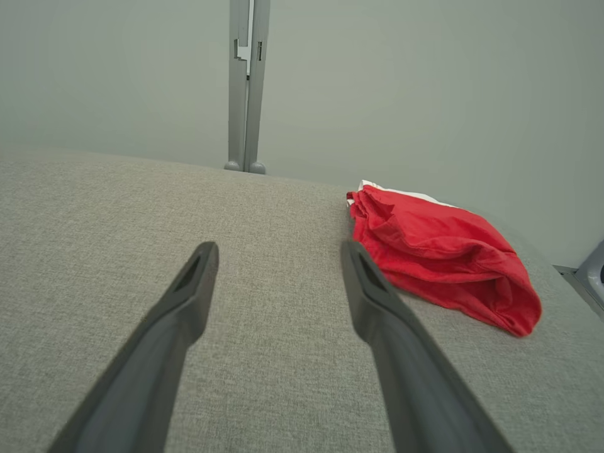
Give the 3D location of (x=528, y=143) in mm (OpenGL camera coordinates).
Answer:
(474, 174, -693)

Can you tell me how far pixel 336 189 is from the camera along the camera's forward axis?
0.437m

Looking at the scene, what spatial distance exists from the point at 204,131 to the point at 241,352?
59.6cm

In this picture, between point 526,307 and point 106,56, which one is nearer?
point 526,307

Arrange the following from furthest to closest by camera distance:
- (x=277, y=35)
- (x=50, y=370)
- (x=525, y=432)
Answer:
(x=277, y=35) > (x=525, y=432) > (x=50, y=370)

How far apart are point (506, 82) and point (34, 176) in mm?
792

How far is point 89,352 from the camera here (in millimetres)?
179

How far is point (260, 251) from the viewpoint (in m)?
0.278

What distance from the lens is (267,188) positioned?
39.4cm

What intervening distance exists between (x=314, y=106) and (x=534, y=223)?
600 millimetres

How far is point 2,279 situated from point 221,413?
0.629 ft

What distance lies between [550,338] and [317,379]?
20.4cm

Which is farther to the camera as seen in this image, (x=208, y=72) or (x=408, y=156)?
(x=408, y=156)

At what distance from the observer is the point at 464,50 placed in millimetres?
600

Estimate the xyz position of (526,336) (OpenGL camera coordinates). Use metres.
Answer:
(0.178, -0.087, -0.263)

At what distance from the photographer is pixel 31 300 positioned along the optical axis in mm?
196

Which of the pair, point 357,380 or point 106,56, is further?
point 106,56

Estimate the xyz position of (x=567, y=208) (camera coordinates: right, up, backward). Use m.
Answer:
(0.614, 0.042, -0.773)

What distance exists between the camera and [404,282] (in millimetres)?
263

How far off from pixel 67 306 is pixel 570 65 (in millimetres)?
856

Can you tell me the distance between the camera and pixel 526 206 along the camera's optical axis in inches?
30.55

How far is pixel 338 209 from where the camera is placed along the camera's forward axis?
37.0 cm

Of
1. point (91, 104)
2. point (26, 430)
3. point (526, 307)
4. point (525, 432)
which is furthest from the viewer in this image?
point (91, 104)
